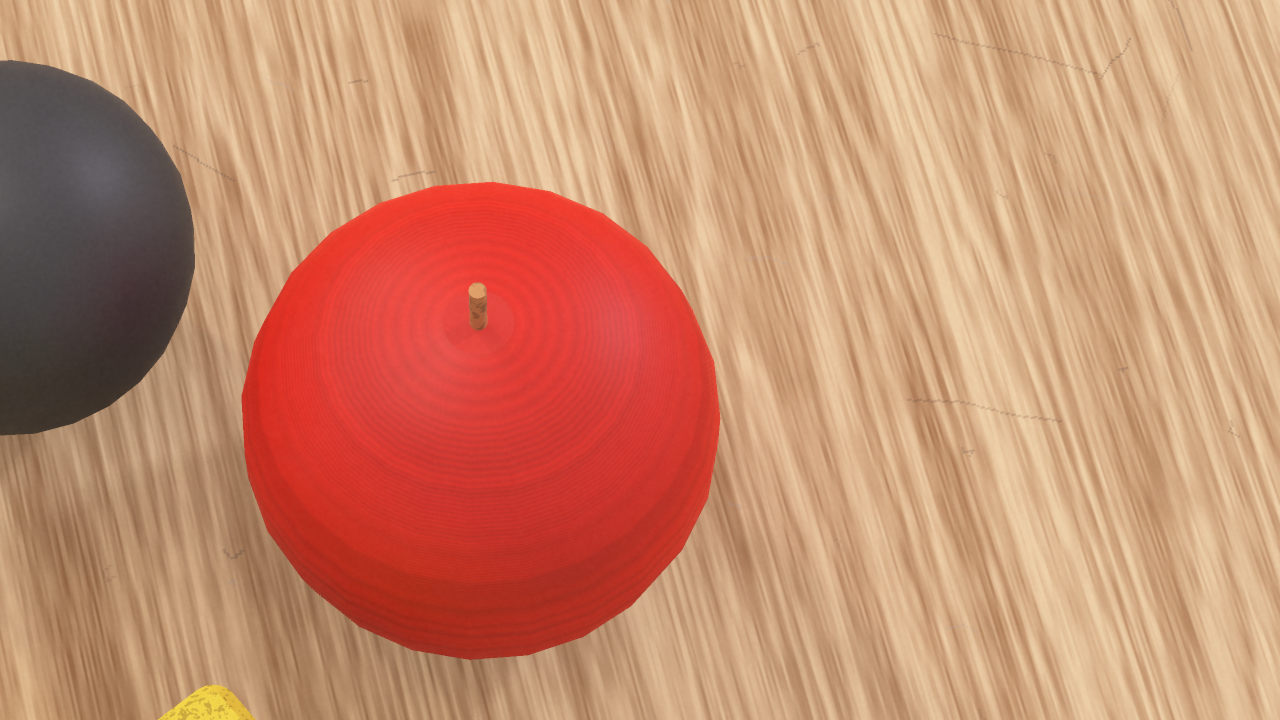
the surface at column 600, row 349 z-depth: 63 cm
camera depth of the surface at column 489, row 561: 63 cm
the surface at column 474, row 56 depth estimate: 72 cm
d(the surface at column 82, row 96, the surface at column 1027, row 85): 16 cm
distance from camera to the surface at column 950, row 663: 67 cm
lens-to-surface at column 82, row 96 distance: 66 cm
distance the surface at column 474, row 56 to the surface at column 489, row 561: 12 cm
